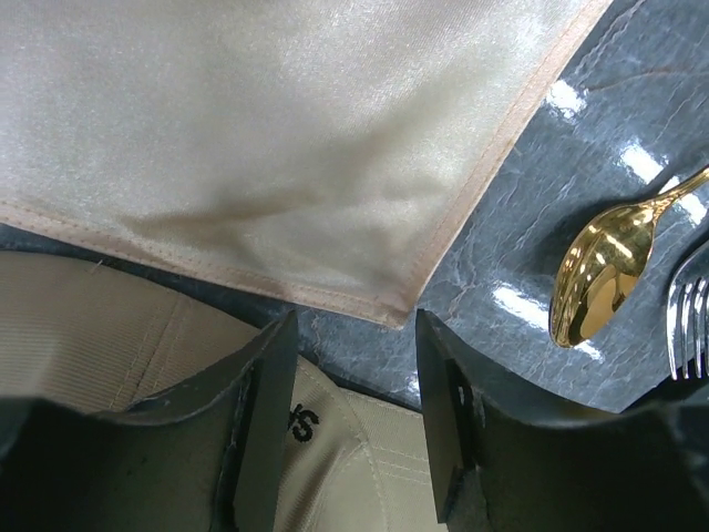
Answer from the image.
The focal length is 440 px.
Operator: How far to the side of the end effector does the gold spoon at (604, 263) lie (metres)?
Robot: right: 0.082m
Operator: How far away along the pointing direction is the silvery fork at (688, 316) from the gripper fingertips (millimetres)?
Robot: 15mm
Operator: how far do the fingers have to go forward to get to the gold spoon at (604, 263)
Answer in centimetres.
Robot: 1.1cm
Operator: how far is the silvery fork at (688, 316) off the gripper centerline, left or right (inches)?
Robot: right: 5.3in
